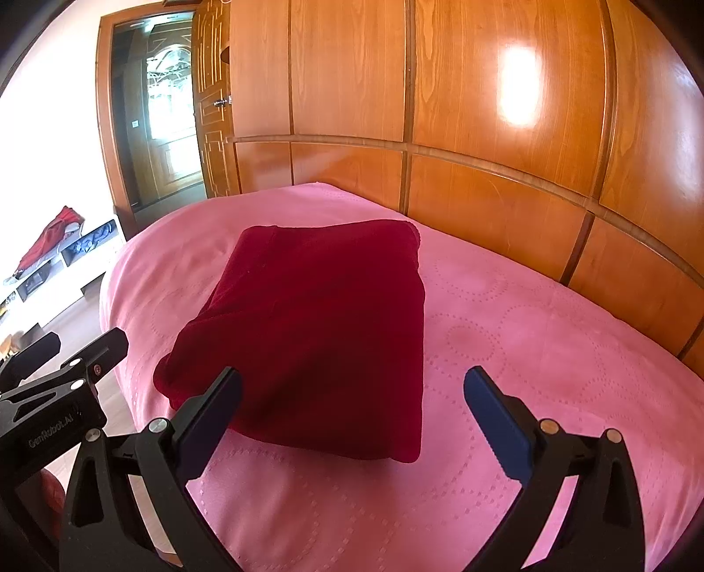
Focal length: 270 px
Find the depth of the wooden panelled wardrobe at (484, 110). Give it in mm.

Approx. 342 mm.

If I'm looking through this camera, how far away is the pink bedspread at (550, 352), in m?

Approx. 0.234 m.

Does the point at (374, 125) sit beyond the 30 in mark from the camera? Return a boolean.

False

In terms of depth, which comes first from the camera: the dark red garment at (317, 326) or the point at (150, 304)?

The dark red garment at (317, 326).

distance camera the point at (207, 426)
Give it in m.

Approx. 0.071 m.

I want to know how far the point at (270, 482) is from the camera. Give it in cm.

Approx. 15.2 cm.

